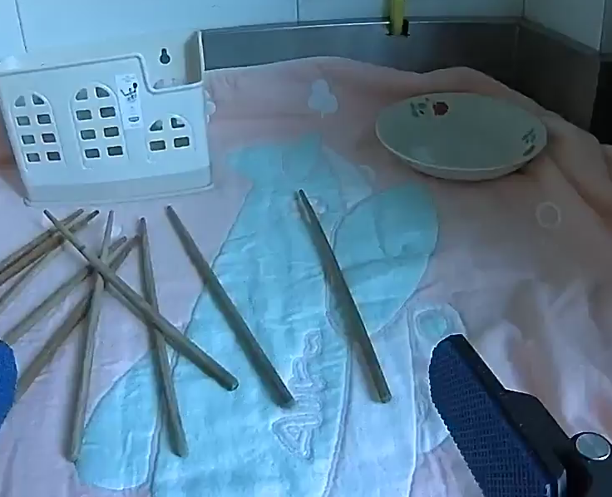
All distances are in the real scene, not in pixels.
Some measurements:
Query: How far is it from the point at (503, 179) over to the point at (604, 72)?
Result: Around 19.1 cm, point to point.
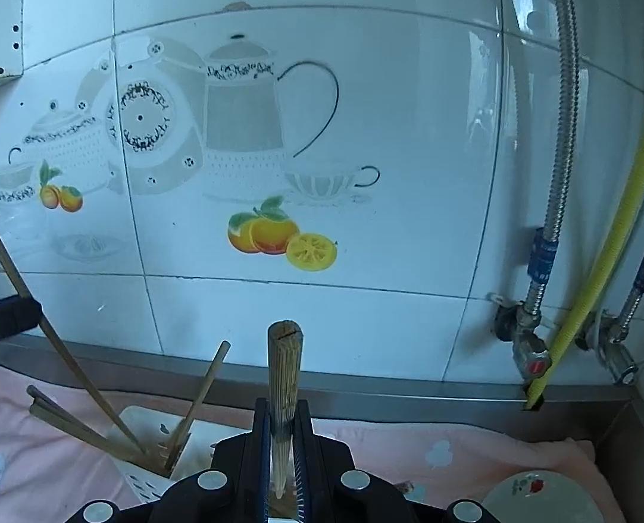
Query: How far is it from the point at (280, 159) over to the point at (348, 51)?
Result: Around 10.8 cm, point to point.
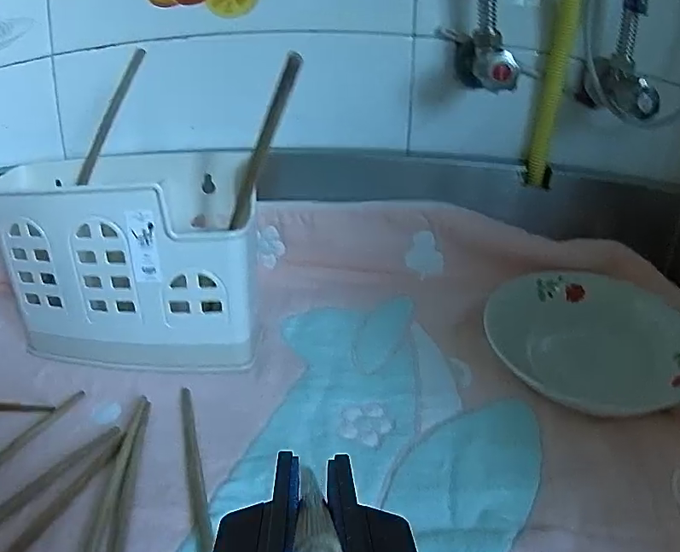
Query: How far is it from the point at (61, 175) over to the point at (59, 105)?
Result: Around 13.0 cm, point to point.
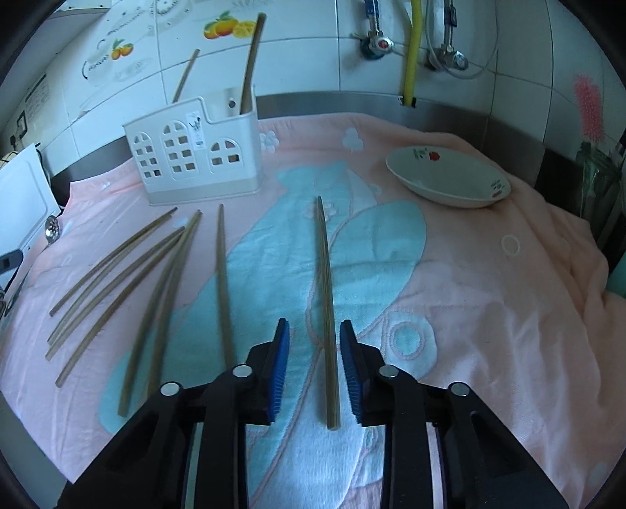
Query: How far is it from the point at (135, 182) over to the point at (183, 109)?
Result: Around 26.8 cm, point to point.
